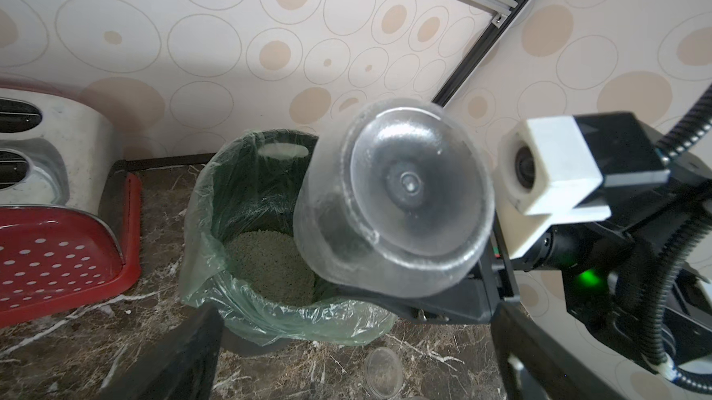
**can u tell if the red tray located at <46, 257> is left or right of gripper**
left

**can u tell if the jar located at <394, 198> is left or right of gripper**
right

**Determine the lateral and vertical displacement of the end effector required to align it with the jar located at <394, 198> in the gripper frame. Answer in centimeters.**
right: 1.4 / up: 3.5

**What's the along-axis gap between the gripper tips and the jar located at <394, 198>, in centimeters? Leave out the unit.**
1.7

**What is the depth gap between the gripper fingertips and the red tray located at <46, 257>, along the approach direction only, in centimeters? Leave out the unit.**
13.0

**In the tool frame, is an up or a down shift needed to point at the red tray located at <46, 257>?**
down

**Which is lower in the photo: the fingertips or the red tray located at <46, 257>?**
the fingertips

